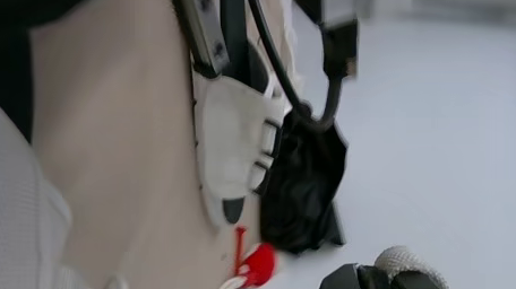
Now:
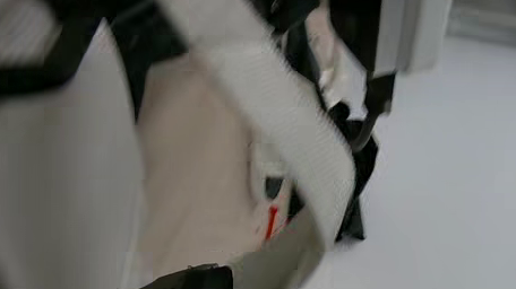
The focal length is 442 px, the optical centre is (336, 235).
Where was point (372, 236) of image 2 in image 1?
[354, 235]
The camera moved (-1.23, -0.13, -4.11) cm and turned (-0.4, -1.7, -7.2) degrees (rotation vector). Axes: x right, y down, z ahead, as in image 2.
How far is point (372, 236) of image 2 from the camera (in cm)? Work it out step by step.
Match in image 1: (354, 235)
Lens distortion: small
With the camera's turn undone = (354, 235) rotated by (0.4, 1.7, 7.2) degrees = (367, 235)
Shift in x = 367 - 372 = -5 px, too small to triangulate
Estimated depth ≈ 79.5 cm
